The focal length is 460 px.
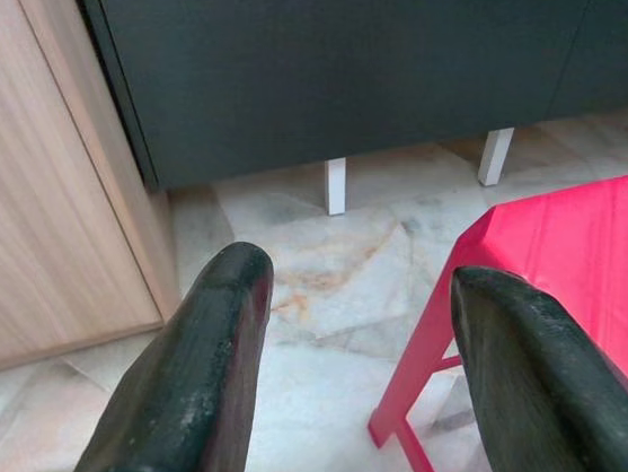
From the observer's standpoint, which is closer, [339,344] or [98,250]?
[98,250]

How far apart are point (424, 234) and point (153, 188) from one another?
558mm

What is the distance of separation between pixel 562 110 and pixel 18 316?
39.74 inches

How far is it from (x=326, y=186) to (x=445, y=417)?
52.0 cm

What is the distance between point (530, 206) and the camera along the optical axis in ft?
1.228

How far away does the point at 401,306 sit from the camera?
2.805ft

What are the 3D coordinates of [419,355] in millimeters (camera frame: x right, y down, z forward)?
(115, 129, 492)

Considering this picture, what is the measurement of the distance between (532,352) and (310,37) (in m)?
0.679

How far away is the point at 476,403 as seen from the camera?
89 mm

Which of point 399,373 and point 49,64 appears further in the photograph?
point 399,373

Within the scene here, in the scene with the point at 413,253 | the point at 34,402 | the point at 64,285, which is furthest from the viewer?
the point at 413,253

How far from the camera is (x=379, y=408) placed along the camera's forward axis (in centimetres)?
63.7

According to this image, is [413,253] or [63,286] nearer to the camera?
[63,286]

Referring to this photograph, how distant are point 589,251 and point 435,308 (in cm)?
15.0

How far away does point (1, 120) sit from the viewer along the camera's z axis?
0.466 meters

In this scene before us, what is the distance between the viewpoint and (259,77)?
0.689 m

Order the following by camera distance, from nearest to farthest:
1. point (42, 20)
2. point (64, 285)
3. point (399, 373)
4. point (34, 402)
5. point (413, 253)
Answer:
point (42, 20) → point (399, 373) → point (64, 285) → point (34, 402) → point (413, 253)

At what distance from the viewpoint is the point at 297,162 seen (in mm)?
807

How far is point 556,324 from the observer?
68mm

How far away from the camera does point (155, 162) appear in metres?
0.727

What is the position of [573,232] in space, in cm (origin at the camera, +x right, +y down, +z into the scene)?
(20.0, -0.3, 34.7)

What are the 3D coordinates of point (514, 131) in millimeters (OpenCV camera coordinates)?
(567, -294, 1283)

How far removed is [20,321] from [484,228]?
63.1 cm
